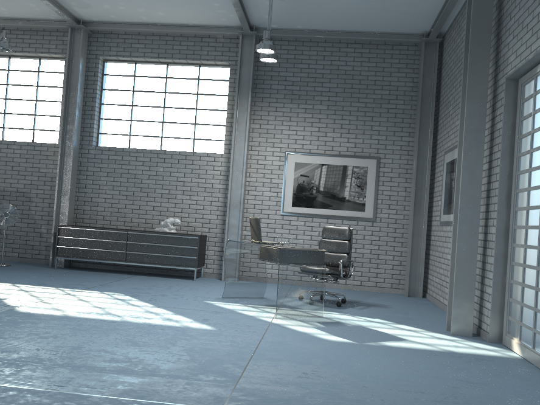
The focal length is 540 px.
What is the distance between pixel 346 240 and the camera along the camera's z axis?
6.87 meters

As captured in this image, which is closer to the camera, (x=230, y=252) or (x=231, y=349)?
(x=231, y=349)

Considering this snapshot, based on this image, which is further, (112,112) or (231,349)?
(112,112)

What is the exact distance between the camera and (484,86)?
530 cm

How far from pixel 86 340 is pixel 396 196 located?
5.64m

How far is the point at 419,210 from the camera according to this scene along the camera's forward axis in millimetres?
8150

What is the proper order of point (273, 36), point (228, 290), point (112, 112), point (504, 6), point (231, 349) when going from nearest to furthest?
point (231, 349), point (504, 6), point (228, 290), point (273, 36), point (112, 112)

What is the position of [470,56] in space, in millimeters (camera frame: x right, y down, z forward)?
(1982, -1442, 5326)

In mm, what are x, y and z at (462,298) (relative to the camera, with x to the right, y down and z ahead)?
(1877, 940, 5236)

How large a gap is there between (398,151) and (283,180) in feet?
6.11

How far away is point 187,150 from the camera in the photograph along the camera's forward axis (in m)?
8.98

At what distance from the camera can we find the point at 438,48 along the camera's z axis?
27.7 ft

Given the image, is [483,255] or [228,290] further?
[228,290]

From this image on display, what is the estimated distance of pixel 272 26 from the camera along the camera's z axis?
27.6 ft

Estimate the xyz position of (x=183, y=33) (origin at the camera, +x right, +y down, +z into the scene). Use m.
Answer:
(-1.38, -2.71, 8.67)

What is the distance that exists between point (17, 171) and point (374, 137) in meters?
5.92

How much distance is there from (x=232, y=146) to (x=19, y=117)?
3.88 metres

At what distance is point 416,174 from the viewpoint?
8177mm

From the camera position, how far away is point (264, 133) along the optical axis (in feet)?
28.4

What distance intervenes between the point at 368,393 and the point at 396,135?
586 centimetres

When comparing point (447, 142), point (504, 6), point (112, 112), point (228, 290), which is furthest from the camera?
point (112, 112)

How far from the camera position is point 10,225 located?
9.03 meters

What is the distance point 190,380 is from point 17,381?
945mm
